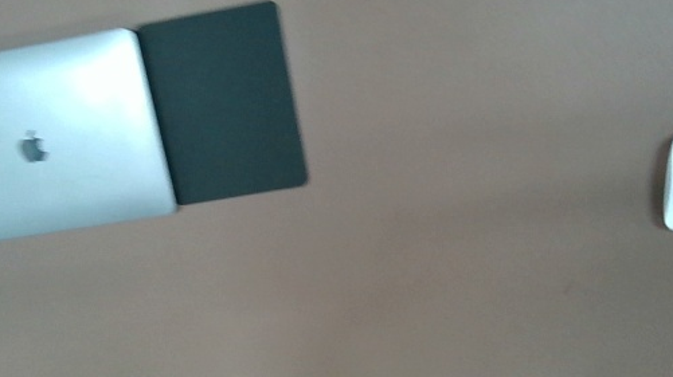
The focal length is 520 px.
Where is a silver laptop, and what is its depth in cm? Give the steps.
Pixel: (31, 138)
Edges: (16, 49), (50, 231)
Size in pixels = sqrt((50 - 16)^2 + (231 - 49)^2) = 185 px
Real size: about 21.1 cm
Depth = focal length * real size / size in pixels = 520 * 21.1 / 185 = 59.3 cm
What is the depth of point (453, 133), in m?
0.591
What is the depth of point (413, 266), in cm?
63.1
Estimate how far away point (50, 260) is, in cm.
64.2
